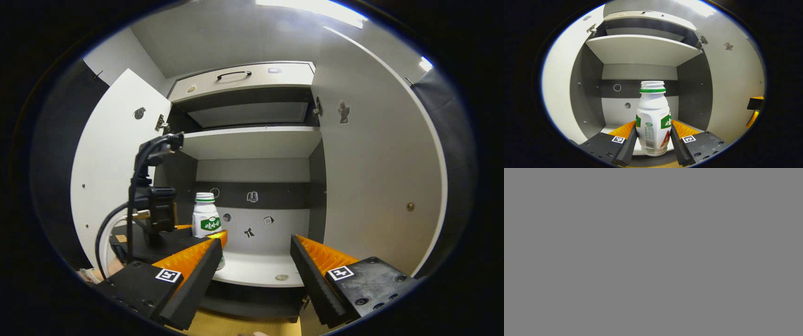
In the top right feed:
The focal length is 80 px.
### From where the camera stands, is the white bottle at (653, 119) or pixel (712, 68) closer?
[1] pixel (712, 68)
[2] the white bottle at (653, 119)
2

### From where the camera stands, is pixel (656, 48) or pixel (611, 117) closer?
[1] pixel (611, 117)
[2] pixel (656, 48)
2

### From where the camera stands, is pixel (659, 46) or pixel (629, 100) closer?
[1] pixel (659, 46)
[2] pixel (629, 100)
1

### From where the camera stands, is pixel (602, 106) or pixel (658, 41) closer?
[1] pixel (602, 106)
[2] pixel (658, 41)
2

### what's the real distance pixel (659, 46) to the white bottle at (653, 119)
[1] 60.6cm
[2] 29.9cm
2

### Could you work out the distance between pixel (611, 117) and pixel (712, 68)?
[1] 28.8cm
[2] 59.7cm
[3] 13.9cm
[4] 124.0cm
2

